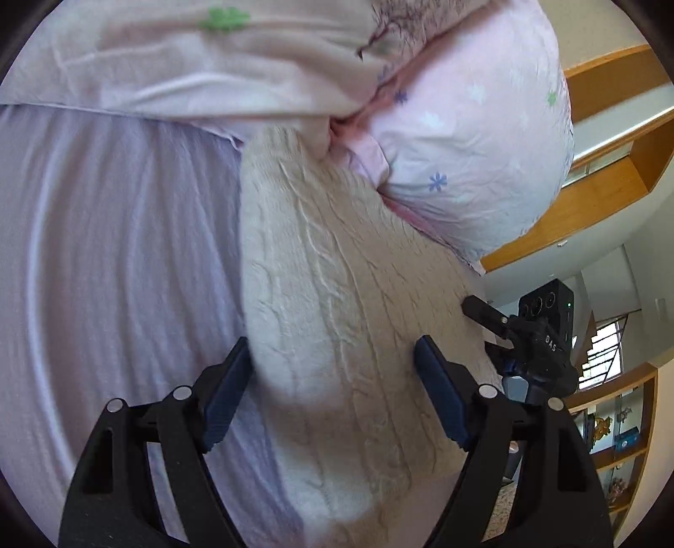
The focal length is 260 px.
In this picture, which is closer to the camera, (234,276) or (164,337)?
(164,337)

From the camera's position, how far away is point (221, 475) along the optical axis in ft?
0.262

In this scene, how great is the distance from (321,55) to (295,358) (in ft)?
0.536

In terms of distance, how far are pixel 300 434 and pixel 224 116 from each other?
16.5 cm

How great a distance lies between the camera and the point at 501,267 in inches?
61.23

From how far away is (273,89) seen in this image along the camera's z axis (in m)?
0.114

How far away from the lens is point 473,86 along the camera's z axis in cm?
16.1

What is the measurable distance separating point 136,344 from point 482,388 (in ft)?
0.433

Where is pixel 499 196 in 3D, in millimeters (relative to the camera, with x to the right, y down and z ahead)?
(202, -99, 263)

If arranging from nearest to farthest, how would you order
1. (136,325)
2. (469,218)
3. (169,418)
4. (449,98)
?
(169,418) < (136,325) < (449,98) < (469,218)

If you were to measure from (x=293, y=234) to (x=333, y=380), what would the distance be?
2.58 inches

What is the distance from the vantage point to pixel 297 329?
0.324ft

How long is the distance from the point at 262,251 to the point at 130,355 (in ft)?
0.242

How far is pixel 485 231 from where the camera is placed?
13.47 inches

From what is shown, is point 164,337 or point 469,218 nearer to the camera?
point 164,337

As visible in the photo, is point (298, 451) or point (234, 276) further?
point (234, 276)

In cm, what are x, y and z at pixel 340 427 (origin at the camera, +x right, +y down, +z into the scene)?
(0.2, 5.8, 8.7)

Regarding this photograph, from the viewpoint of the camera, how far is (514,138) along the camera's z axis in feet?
0.638

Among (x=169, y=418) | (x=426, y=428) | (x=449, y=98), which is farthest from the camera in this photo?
(x=449, y=98)

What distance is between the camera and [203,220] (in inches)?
4.69

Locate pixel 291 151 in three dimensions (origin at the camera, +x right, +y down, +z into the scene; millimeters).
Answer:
(-27, -74, 139)

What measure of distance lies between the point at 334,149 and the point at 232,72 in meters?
0.115

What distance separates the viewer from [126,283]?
3.22 inches
